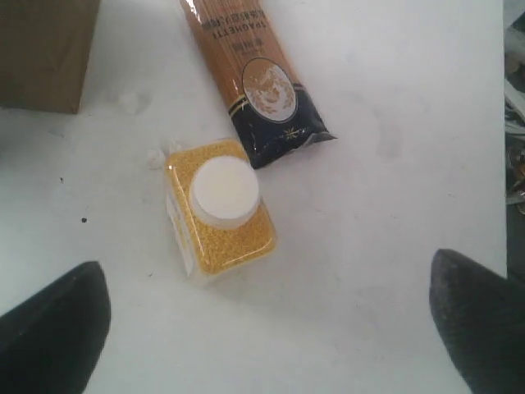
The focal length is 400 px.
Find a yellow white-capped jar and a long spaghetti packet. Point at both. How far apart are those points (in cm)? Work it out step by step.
Yellow white-capped jar: at (220, 215), depth ~ 22.2 cm
Long spaghetti packet: at (246, 75), depth ~ 40.6 cm
Gap across the image ~ 12.5 cm
Depth gap = 40.6 - 22.2 = 18.4 cm
Total distance = sqrt(gap across the image**2 + depth gap**2) = sqrt(12.5**2 + 18.4**2) = 22.2 cm
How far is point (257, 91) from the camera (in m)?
0.402
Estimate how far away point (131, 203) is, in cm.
36.6
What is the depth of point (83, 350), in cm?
10.6
